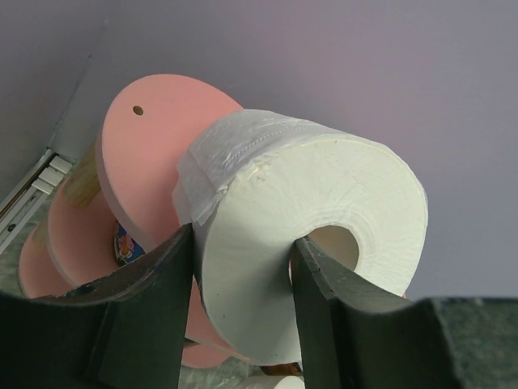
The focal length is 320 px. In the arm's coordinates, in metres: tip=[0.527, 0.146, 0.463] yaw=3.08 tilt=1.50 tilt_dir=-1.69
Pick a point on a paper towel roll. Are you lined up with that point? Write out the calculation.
Paper towel roll: at (269, 178)
Going straight down, the gripper lands at: (245, 234)
Error right in the image ~ -0.019 m, after correcting for the viewing angle (in raw pixels, the point is right of the landing spot)
Error up in the image ~ 0.001 m
Image right, in the arm's axes = (cos(yaw), sin(yaw)) = (cos(3.08), sin(3.08)) = (-0.998, 0.062)
Image up, in the arm's axes = (-sin(yaw), cos(yaw)) = (-0.062, -0.998)
Move = error right * image right + error up * image up = -0.019 * (-0.998, 0.062) + 0.001 * (-0.062, -0.998) = (0.019, -0.002) m
Target = tip + move = (0.527, 0.146) + (0.019, -0.002) = (0.546, 0.144) m
Distance to move = sqrt(0.019**2 + (-0.002)**2) = 0.019 m
Lined up (within 0.02 m)? 0.019 < 0.02, so yes
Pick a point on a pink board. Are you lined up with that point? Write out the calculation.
Pink board: at (79, 231)
Going straight down, the gripper lands at: (245, 234)
Error right in the image ~ -0.030 m
Error up in the image ~ 0.083 m
Image right, in the arm's axes = (cos(yaw), sin(yaw)) = (cos(3.08), sin(3.08)) = (-0.998, 0.062)
Image up, in the arm's axes = (-sin(yaw), cos(yaw)) = (-0.062, -0.998)
Move = error right * image right + error up * image up = -0.030 * (-0.998, 0.062) + 0.083 * (-0.062, -0.998) = (0.025, -0.085) m
Target = tip + move = (0.527, 0.146) + (0.025, -0.085) = (0.552, 0.061) m
Distance to move = sqrt(0.025**2 + (-0.085)**2) = 0.089 m
Lined up (within 0.02 m)? 0.089 >= 0.02, so no
